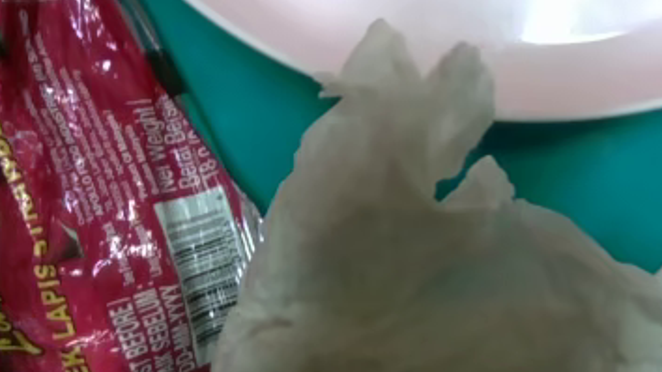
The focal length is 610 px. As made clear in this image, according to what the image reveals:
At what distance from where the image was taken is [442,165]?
0.101 meters

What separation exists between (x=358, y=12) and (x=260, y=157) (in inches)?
1.45

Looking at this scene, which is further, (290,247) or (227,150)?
(227,150)

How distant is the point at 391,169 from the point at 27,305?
65 millimetres

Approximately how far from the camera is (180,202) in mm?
123

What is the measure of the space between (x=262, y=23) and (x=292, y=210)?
3.2cm

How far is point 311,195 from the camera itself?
10.1 cm

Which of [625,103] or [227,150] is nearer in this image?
[625,103]

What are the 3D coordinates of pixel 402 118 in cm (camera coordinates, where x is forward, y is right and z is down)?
(10.1, 1.2, -1.1)

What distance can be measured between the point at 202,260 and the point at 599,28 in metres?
0.087

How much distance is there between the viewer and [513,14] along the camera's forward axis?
11.1 centimetres

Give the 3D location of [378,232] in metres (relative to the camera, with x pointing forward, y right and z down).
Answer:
(0.098, 0.008, 0.008)

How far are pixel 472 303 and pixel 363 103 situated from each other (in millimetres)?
37

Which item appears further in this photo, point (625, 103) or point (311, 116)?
point (311, 116)

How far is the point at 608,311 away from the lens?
8.9cm

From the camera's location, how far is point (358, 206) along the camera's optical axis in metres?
0.099

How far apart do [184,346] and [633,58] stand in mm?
97

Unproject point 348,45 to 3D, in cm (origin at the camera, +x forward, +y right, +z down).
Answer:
(10.8, 0.3, -2.4)

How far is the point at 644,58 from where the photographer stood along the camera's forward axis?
10.1 centimetres

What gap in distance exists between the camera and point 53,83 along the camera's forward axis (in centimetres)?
12.0

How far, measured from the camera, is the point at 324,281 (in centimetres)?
9.8
